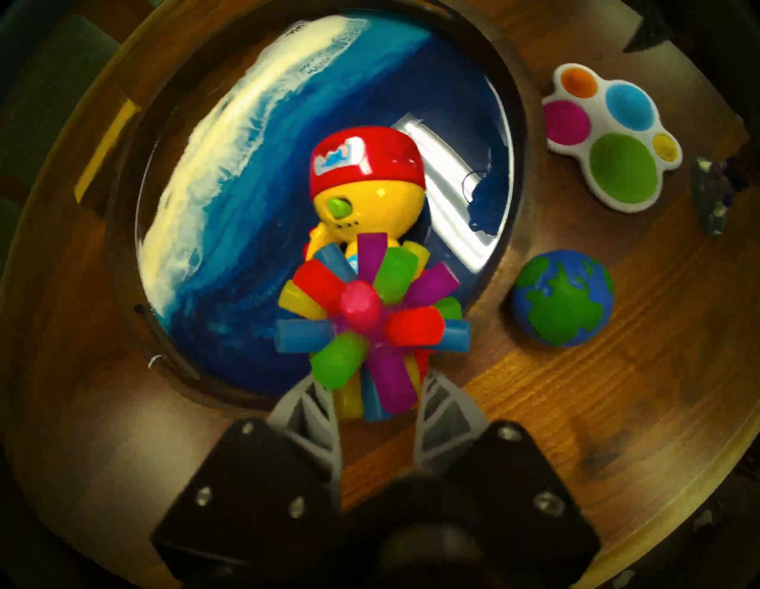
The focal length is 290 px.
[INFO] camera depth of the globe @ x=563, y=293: 154 mm
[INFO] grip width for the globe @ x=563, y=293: 58 mm
